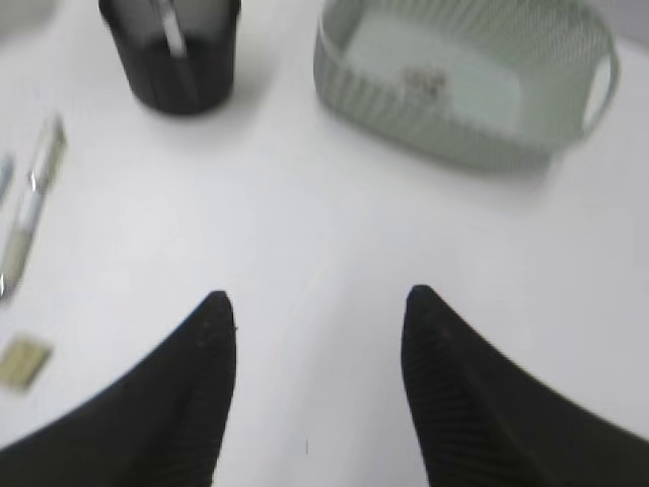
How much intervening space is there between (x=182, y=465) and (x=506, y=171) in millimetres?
370

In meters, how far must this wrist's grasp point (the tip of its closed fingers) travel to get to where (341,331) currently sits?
0.229

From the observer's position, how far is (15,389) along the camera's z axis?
0.299 metres

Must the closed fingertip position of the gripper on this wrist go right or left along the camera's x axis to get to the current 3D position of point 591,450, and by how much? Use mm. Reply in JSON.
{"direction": "right", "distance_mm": 33}

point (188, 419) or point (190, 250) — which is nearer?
point (188, 419)

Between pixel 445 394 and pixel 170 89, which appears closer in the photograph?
pixel 445 394

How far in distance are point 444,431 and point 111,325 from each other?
0.276m

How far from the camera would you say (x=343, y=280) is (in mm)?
353

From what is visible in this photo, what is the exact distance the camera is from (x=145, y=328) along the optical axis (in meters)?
0.320

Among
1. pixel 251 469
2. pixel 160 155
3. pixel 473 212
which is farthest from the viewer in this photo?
pixel 473 212

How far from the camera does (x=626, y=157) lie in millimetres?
426

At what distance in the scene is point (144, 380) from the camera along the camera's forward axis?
0.261ft

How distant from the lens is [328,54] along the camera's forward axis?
32.5cm

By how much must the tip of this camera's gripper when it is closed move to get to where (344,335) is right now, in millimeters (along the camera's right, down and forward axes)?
(13, 51, 224)

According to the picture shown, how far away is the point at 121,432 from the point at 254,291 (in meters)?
0.275

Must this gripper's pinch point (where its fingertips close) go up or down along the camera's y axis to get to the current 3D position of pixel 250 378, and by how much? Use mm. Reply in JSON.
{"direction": "down", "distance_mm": 76}

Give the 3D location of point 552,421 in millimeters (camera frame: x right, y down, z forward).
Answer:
(31, 27, 69)

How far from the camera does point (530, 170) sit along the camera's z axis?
40.4cm

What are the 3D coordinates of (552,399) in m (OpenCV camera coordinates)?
(0.034, 0.026, 0.075)

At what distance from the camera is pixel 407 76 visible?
406 millimetres

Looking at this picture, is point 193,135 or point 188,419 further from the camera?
point 193,135

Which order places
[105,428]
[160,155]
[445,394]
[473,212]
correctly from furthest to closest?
[473,212]
[160,155]
[445,394]
[105,428]

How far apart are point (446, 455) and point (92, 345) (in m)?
0.280

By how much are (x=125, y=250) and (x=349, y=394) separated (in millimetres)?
177

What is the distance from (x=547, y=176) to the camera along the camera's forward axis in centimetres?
40.6

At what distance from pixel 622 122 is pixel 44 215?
45.8 centimetres

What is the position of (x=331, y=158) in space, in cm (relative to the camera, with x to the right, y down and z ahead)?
(0.3, -4.9, 37.2)
